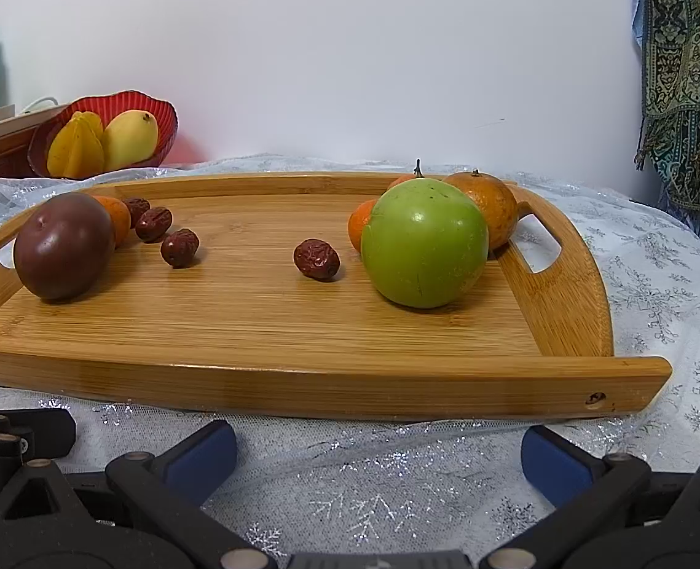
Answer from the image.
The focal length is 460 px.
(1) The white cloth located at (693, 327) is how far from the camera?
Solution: Approximately 21.2 cm.
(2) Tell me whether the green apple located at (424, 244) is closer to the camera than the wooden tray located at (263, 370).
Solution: No.
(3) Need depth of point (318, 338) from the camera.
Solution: Approximately 19.3 cm.
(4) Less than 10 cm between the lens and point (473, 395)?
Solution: No.
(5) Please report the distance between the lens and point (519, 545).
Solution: Approximately 5.6 cm.
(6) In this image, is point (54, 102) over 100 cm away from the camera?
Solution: No.
